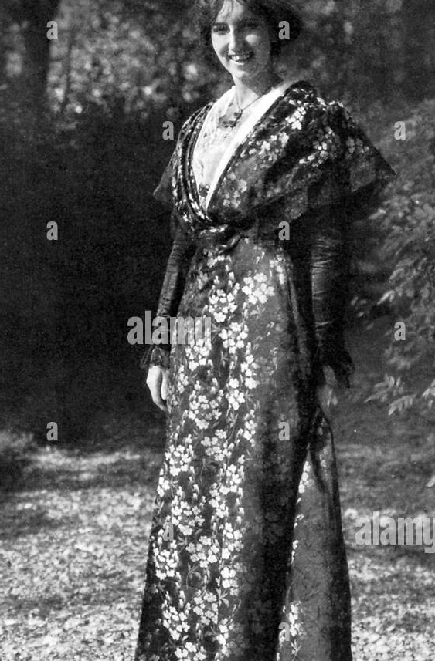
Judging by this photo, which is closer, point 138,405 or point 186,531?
point 186,531

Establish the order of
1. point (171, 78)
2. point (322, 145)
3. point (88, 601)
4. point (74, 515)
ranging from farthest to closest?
point (171, 78) > point (74, 515) > point (88, 601) > point (322, 145)

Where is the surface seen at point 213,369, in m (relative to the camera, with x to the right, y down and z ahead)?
(-0.01, 0.11, 2.93)

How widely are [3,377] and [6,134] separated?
164 cm

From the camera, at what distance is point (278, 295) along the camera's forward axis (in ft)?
9.12

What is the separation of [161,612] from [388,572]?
217 cm

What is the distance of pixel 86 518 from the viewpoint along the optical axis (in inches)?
233

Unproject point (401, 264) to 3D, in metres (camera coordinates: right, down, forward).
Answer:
(0.84, -0.30, 4.79)

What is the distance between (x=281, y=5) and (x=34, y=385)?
4777 mm

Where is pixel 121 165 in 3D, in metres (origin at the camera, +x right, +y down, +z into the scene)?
(-0.66, -1.14, 7.11)

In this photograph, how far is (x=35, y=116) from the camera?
22.6ft

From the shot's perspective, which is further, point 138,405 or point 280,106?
point 138,405

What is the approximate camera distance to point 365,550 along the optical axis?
5383mm

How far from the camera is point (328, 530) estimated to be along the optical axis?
110 inches

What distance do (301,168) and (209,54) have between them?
526 mm

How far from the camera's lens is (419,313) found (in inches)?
190

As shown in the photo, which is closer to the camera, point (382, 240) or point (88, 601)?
point (88, 601)

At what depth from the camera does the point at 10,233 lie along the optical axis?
6.90 metres

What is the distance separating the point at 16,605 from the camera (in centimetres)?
451

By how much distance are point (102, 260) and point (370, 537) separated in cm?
284

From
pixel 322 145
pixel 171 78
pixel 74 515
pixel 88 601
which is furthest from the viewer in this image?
pixel 171 78

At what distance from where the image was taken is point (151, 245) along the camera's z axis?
23.8 ft

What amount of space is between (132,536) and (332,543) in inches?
117
